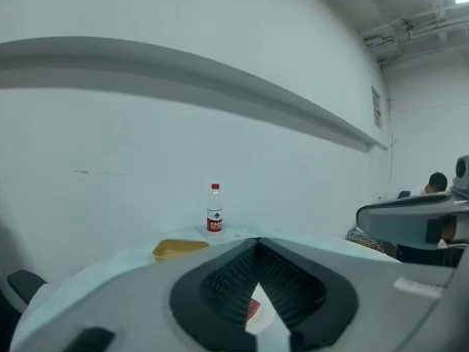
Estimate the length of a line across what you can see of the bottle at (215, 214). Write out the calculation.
Physical span ~ 20.0 cm
Endpoints: (215, 184), (215, 232)
Span in the image = 232 - 184 = 48 px
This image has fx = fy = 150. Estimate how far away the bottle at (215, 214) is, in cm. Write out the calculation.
Distance = focal length * physical span / span in the image = 150 * 20.0 / 48 = 62.5 cm
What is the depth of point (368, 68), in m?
1.704
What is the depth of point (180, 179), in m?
0.688
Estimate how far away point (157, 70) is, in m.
0.612
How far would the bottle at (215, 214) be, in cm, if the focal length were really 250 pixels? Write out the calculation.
Distance = focal length * physical span / span in the image = 250 * 20.0 / 48 = 104.2 cm
